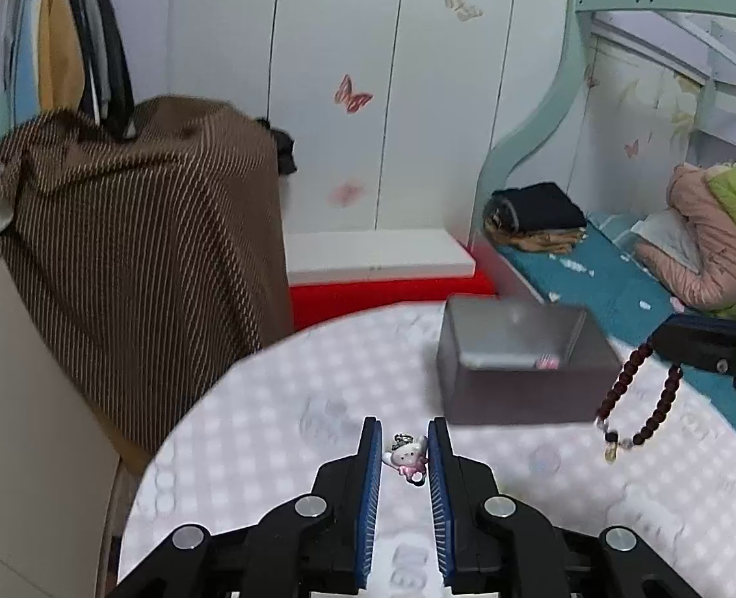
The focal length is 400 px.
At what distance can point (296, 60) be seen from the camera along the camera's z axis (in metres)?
1.112

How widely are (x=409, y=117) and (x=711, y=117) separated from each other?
152.2 cm

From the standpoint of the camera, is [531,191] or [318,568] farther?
[531,191]

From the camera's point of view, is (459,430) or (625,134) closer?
(459,430)

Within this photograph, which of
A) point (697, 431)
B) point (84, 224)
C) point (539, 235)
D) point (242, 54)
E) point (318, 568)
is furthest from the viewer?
point (539, 235)

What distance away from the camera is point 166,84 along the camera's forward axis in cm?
102.4

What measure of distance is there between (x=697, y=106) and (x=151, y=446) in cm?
254.1

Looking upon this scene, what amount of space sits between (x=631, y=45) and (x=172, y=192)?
1.713 metres

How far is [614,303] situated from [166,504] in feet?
3.891

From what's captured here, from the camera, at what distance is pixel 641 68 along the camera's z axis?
1.191 meters

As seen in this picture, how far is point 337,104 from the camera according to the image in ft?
3.994

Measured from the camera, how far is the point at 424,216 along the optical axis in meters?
1.481

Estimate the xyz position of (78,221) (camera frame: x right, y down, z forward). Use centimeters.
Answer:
(-50.3, -14.4, 55.0)

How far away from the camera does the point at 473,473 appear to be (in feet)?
0.292

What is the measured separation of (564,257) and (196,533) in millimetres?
1394

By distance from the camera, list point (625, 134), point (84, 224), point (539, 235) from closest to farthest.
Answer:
point (84, 224), point (539, 235), point (625, 134)

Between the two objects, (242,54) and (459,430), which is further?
(242,54)

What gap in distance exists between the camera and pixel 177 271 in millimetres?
599

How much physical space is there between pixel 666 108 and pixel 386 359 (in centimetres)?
186.9

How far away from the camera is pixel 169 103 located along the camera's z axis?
94.4 cm

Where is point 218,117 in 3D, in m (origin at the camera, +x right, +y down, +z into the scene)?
(-0.325, -0.388, 0.750)

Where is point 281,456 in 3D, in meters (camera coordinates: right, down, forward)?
(-0.067, 0.117, 0.280)

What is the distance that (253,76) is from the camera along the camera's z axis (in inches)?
43.86
